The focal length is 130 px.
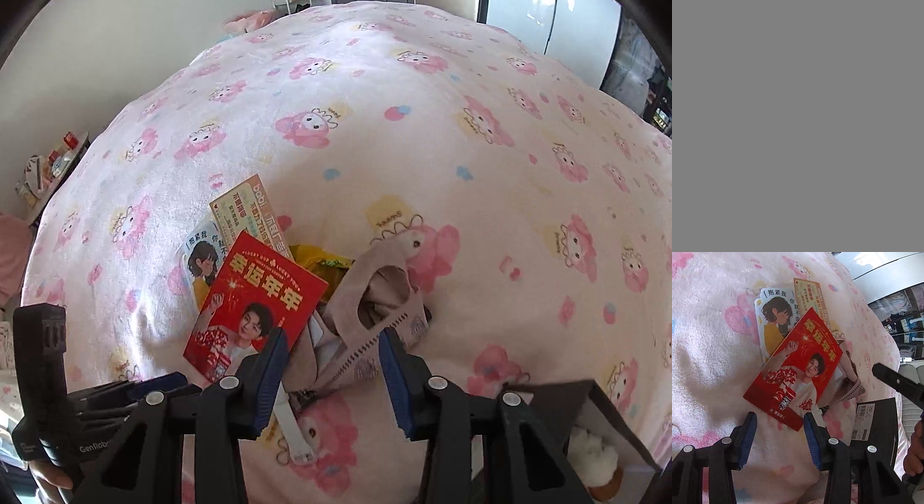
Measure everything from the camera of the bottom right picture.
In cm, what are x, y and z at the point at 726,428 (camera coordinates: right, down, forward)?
(-5.8, 4.2, 9.2)

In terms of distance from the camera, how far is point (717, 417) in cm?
8.9

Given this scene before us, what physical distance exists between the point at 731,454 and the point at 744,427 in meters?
0.03

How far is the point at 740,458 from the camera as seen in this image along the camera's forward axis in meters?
0.06

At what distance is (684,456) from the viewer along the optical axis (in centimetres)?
4.4

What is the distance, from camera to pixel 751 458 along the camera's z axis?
0.10 metres

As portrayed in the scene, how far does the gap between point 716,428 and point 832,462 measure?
0.09 meters

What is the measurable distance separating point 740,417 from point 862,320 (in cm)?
46.3

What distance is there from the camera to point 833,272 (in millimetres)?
271

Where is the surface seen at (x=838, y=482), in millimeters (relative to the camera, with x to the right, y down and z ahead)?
(19, 44, 43)

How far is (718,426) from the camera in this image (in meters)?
0.09

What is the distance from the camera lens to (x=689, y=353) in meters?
0.08

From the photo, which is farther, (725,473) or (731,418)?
(731,418)

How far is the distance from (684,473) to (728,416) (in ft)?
0.21

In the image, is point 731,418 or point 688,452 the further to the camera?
point 731,418

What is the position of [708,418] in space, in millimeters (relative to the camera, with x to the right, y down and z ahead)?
(-69, 32, 84)

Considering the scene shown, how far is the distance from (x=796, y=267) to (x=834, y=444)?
240 mm

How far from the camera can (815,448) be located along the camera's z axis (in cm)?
7.3

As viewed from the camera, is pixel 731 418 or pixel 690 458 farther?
pixel 731 418

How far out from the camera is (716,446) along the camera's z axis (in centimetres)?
5.9
